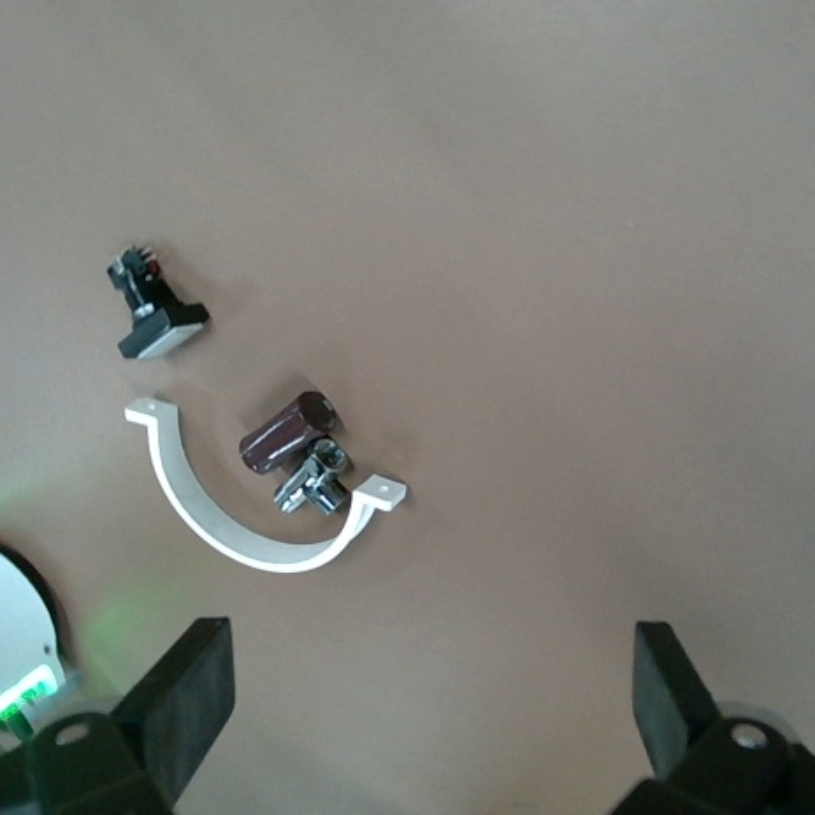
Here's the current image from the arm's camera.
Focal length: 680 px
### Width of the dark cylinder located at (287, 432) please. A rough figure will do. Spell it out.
three centimetres

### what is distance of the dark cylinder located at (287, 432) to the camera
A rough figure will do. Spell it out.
forty-one centimetres

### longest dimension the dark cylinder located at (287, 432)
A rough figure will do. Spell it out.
seven centimetres

